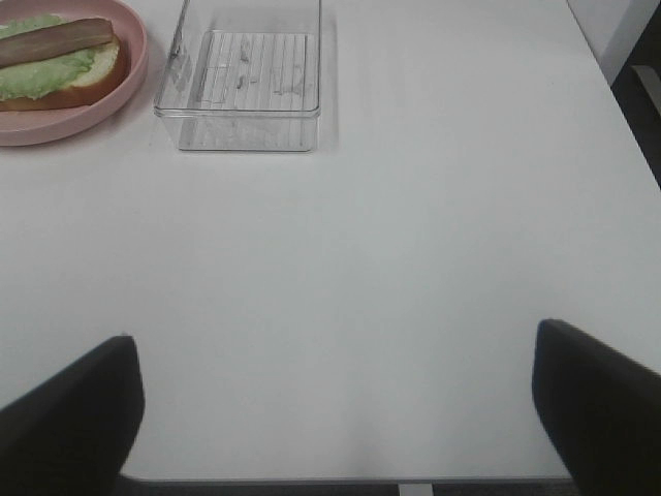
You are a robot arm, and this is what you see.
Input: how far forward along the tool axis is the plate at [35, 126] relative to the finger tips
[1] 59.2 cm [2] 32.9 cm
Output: [2] 32.9 cm
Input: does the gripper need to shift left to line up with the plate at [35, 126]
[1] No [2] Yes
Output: [2] Yes
